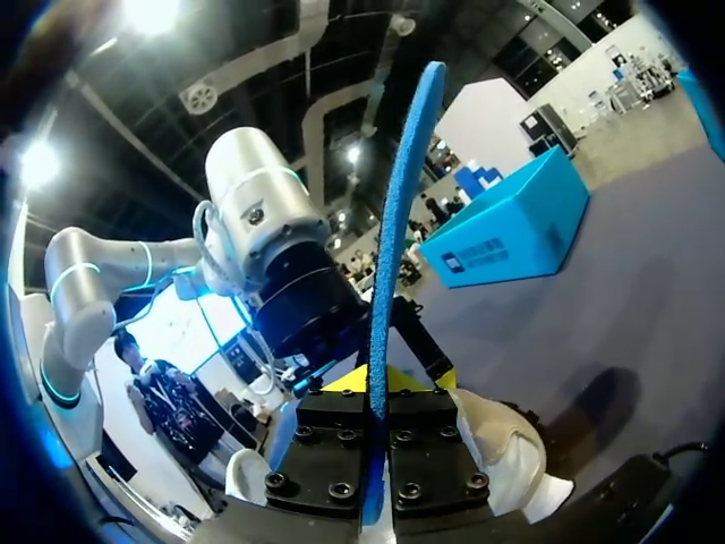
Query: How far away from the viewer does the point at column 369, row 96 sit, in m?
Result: 5.00 m or so.
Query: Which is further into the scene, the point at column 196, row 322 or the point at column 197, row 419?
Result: The point at column 196, row 322 is further.
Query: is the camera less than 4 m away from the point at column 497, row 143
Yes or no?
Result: no
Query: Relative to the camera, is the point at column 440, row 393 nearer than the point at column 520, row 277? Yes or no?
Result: yes
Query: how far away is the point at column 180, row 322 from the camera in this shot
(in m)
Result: It's 1.31 m away.
